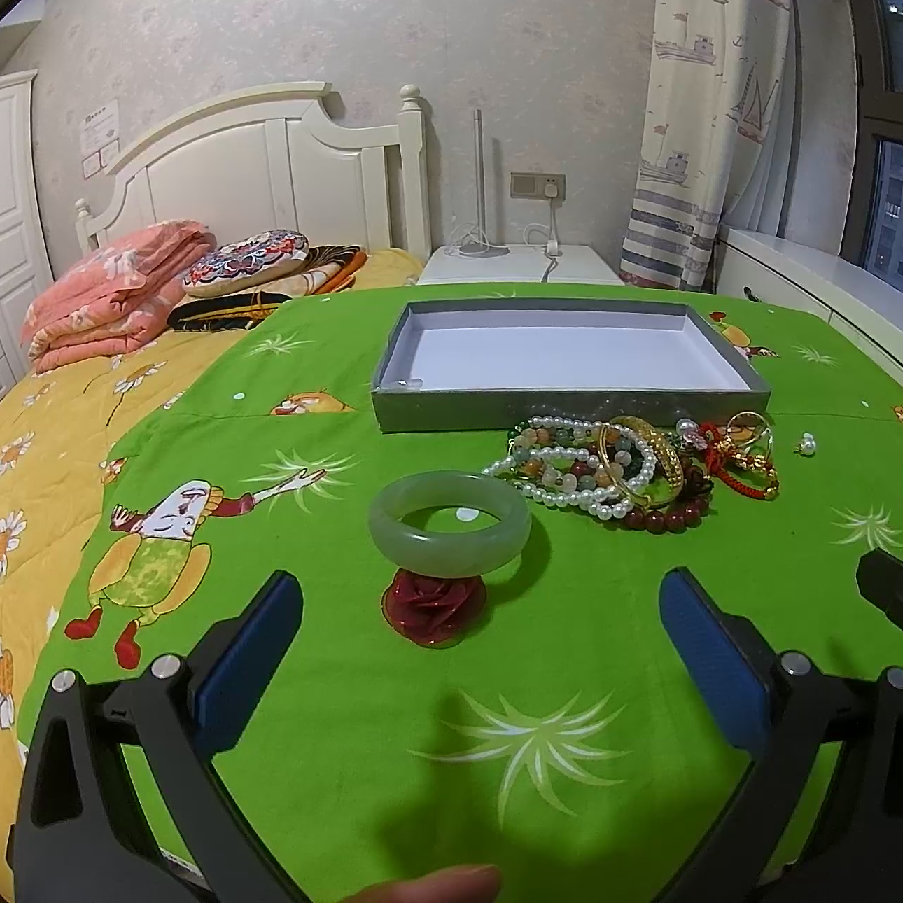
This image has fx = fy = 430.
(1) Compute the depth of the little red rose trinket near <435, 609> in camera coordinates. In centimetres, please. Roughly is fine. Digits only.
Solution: 18
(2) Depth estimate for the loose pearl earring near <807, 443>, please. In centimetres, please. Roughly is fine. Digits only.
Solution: 26
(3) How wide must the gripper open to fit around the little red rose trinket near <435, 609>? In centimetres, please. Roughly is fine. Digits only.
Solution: 4
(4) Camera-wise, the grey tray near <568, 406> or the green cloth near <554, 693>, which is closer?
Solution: green cloth
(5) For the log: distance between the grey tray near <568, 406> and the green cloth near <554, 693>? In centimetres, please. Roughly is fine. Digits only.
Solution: 18
